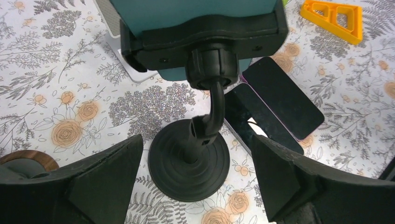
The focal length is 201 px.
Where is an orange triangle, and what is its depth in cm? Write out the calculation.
Pixel: (331, 13)
Edge pixels: (303, 17), (362, 26)
Apparent size = √((362 - 303)² + (26 - 17)²) = 60 px
True size ≈ 11.7 cm
Distance from the camera = focal length · true size / apparent size = 201 · 11.7 / 60 = 39.2 cm
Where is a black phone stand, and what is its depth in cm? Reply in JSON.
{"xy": [188, 158], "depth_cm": 25.4}
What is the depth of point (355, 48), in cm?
39.9
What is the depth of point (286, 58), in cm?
36.9
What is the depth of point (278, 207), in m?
0.098
